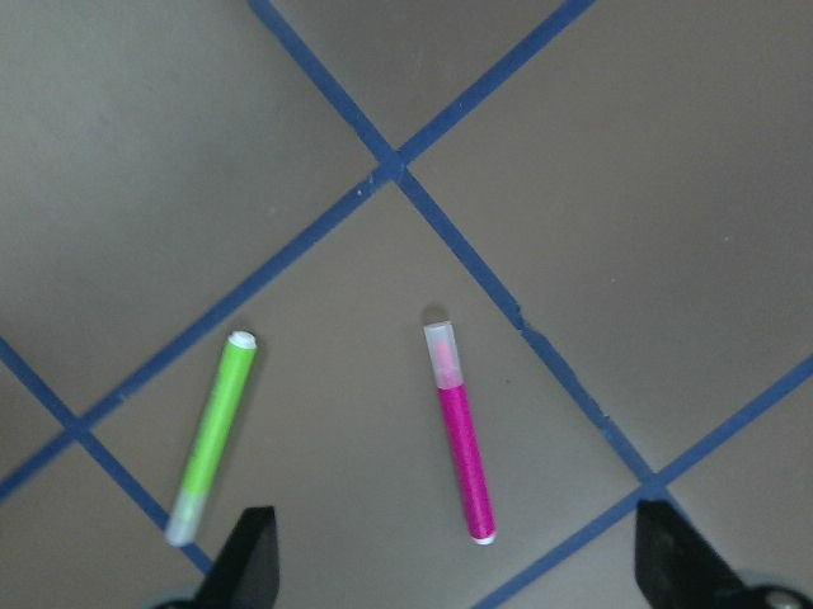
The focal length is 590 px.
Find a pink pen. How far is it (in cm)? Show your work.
Pixel: (441, 345)
Edges: (437, 324), (485, 543)
Size in pixels = sqrt((485 - 437)^2 + (543 - 324)^2) = 224 px
Actual size: about 13.0 cm
Distance = focal length * actual size / size in pixels = 590 * 13.0 / 224 = 34.2 cm
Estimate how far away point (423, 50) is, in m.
0.308
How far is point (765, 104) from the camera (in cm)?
30.7
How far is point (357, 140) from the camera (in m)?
0.316
